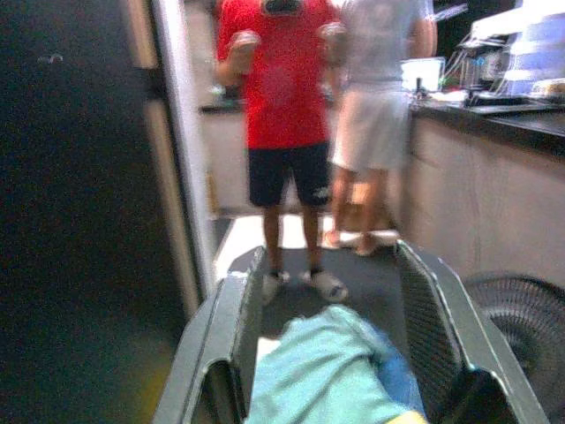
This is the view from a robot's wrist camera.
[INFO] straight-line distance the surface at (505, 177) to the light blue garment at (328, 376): 88.4 centimeters
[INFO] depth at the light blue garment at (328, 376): 42.0 centimeters
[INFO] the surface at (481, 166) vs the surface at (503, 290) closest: the surface at (503, 290)
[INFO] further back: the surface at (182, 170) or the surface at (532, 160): the surface at (182, 170)
